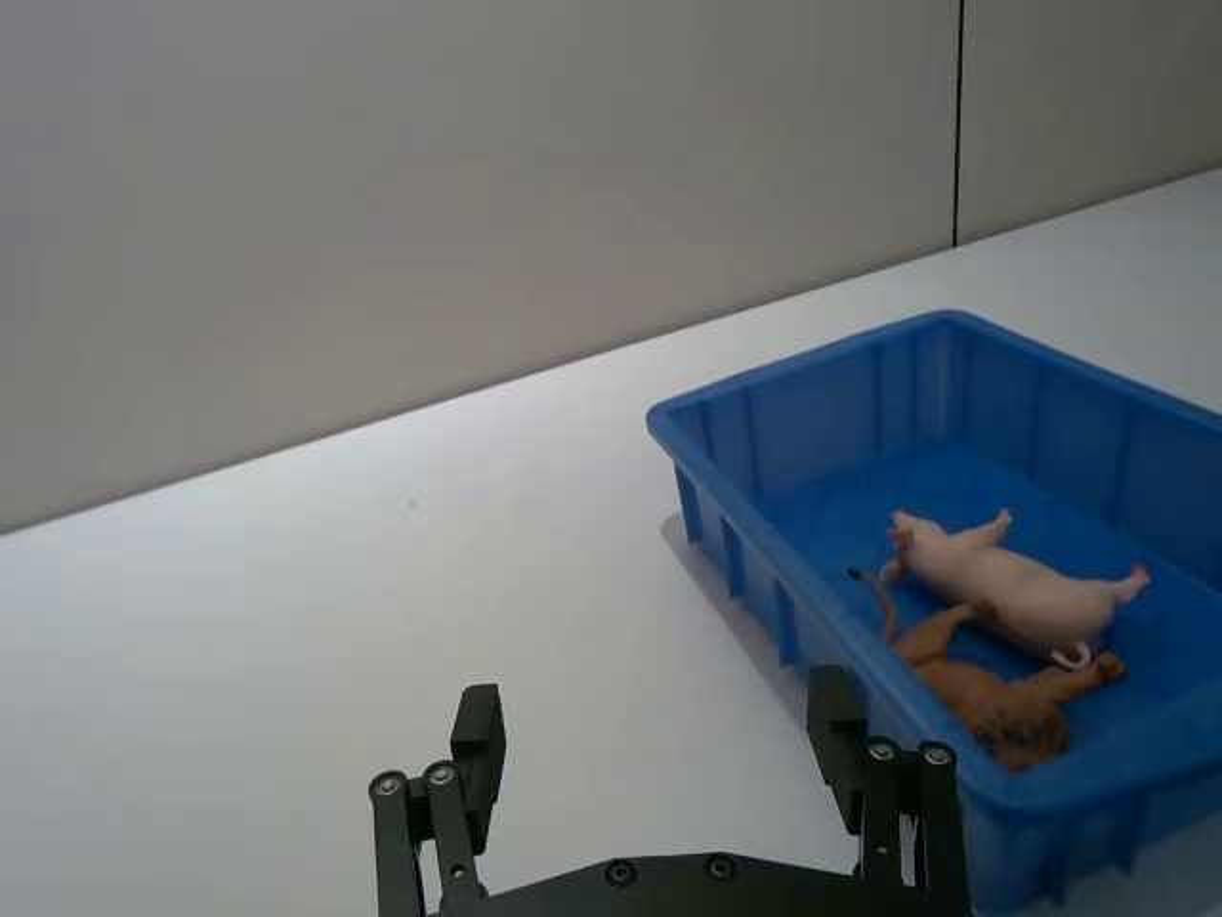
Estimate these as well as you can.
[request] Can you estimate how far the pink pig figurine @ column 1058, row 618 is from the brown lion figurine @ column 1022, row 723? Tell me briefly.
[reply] approx 5.6 centimeters
